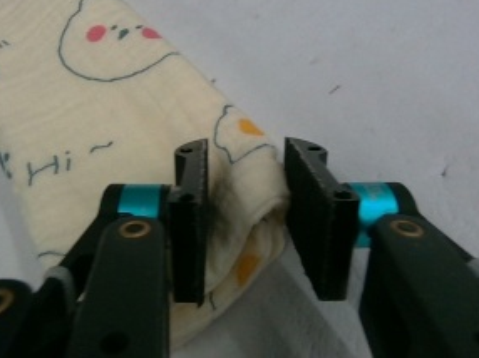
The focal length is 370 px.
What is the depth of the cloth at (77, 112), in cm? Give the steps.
Real size ~ 7.2 cm
Endpoints: (12, 181), (155, 31)
Apparent size = sqrt((155 - 12)**2 + (181 - 31)**2) = 207 px
Distance = focal length * real size / apparent size = 370 * 7.2 / 207 = 12.9 cm
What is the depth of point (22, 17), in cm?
16.4
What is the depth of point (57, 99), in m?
0.132
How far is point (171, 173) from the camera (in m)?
0.103
